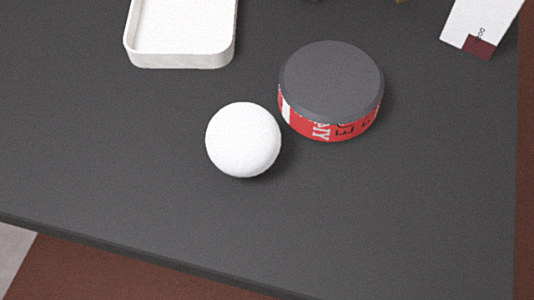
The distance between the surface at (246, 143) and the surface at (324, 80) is 9.1 centimeters.
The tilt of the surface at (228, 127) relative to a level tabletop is 22°.
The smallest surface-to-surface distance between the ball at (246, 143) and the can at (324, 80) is 1.8 centimeters.
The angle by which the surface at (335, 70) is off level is 0°.
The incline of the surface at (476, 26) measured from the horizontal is 90°.
